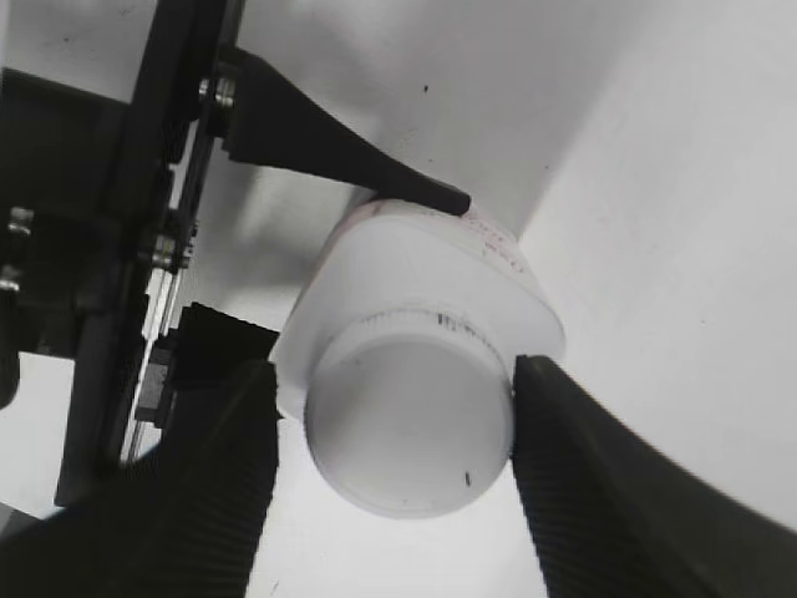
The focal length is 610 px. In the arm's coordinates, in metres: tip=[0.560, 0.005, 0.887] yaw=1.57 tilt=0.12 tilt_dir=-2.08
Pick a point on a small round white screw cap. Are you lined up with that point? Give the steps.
Small round white screw cap: at (410, 431)
Spot straight below the gripper: (395, 404)
Gap right in the picture ≈ 0.004 m
Gap up in the picture ≈ 0.001 m
Picture right, in the arm's axes = (cos(yaw), sin(yaw)) = (cos(1.57), sin(1.57)) = (0.001, 1.000)
Picture up, in the arm's axes = (-sin(yaw), cos(yaw)) = (-1.000, 0.001)
Move = gap right * picture right + gap up * picture up = 0.004 * (0.001, 1.000) + 0.001 * (-1.000, 0.001) = (-0.001, 0.004) m
New position = tip + move = (0.560, 0.005) + (-0.001, 0.004) = (0.559, 0.009) m
Length of the move = sqrt((-0.001)^2 + 0.004^2) = 0.004 m
Lined up (within 0.02 m)? 0.004 < 0.02, so yes
